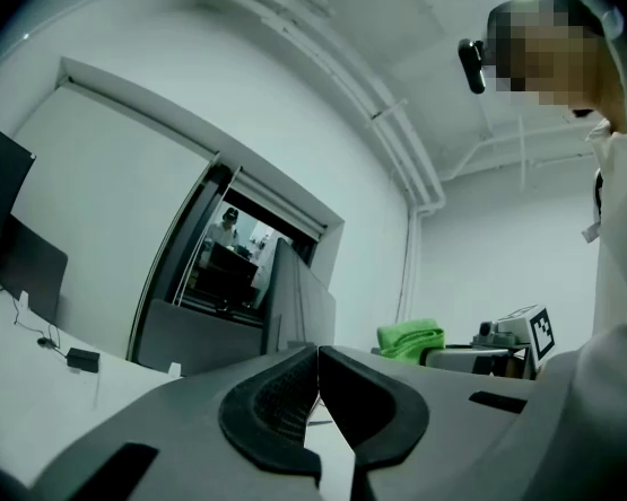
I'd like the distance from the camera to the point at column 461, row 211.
70.8in
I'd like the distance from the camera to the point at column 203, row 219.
31.8in
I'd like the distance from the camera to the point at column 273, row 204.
41.6in
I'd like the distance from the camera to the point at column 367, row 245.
51.7in
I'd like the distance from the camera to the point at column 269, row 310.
7.7in
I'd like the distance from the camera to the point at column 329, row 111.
50.0in
